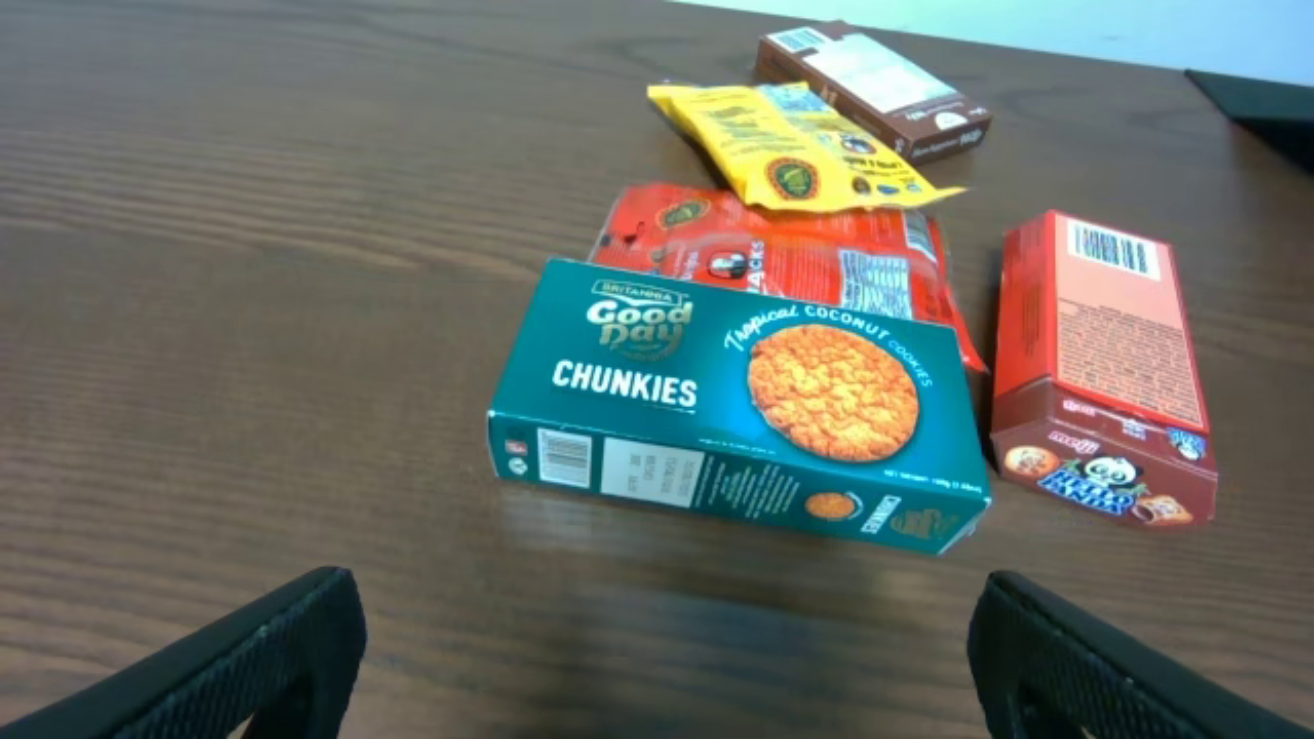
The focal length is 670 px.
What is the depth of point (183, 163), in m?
0.343
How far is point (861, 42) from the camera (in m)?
0.467
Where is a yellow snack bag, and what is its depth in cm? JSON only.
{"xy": [801, 163], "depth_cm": 33.5}
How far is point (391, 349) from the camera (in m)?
0.277
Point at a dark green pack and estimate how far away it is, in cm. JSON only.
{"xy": [627, 419], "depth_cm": 21.5}
